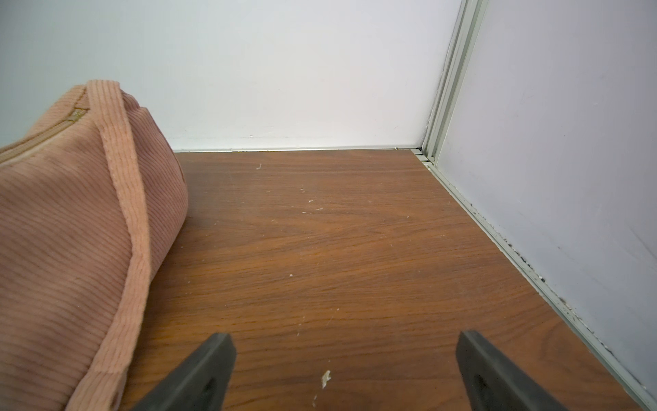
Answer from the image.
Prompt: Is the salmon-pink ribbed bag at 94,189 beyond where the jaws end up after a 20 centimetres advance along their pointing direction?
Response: no

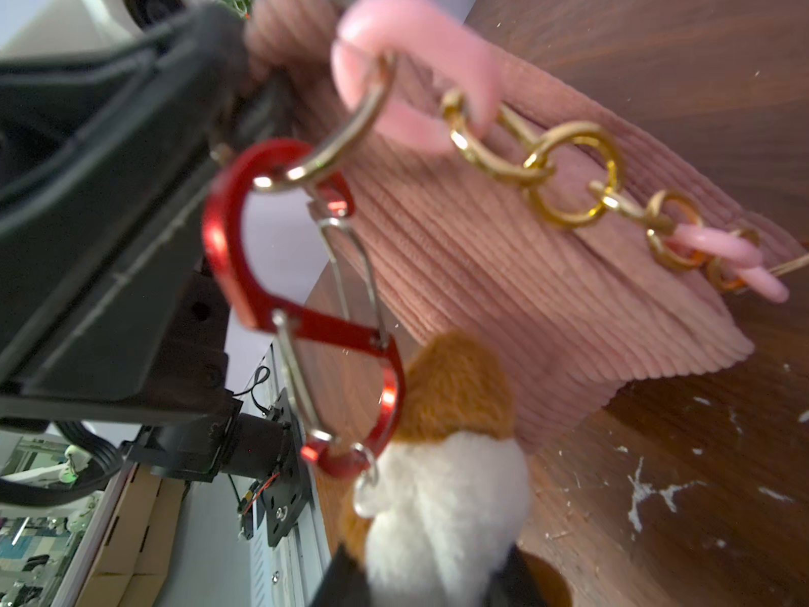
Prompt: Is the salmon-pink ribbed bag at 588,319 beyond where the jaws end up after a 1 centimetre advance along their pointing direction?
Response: yes

